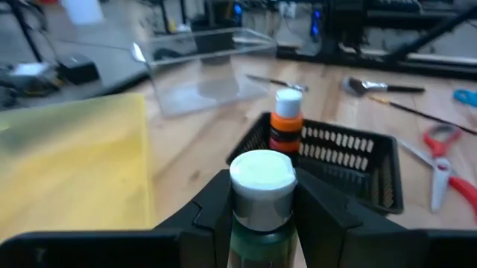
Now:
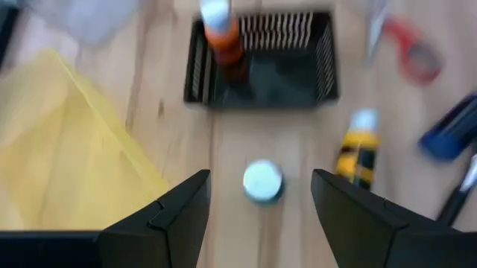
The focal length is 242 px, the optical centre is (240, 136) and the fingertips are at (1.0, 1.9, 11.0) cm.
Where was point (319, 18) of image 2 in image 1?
[380, 145]
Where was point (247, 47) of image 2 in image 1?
[302, 152]
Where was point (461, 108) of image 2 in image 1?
out of view
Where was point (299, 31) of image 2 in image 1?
[357, 153]
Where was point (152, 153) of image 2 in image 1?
[162, 207]
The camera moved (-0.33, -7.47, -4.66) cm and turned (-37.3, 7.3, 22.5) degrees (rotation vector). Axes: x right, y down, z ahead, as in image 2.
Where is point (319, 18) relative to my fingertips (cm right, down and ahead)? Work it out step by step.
Same point in image 1: (380, 145)
Lens distortion: small
With the camera's turn undone = (380, 145) rotated by (37.3, -7.3, -22.5) degrees = (332, -93)
Disparity in y = -93 - 18 = -111 px
Pixels from centre = -93 - 136 = -229 px
Depth = (focal length * move down - pixels from centre * move ahead) / disparity = (242 * (-7.47) - (-229) * (-4.66)) / (-111) = (-1807.74 - 1067.14) / (-111) = -2874.88 / (-111) = 25.9 cm
Right of the camera: about 8.5 cm
Down from the camera: about -12.8 cm
From the fingertips = (right, down, depth) - fingertips = (8.5, -12.8, 25.9) - (1.0, 1.9, 11.0) = (7.5, -14.7, 14.9) cm
Would the fingertips close on that exact spot? no
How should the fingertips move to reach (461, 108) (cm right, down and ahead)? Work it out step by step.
Same point in image 1: out of view, so can't triangulate
Depth by eye: about 23.4 cm
Right of the camera: about 21.6 cm
Down from the camera: about -2.7 cm
From the fingertips = (right, down, depth) - fingertips = (21.6, -2.7, 23.4) - (1.0, 1.9, 11.0) = (20.6, -4.6, 12.4) cm
Would the fingertips close on that exact spot? no
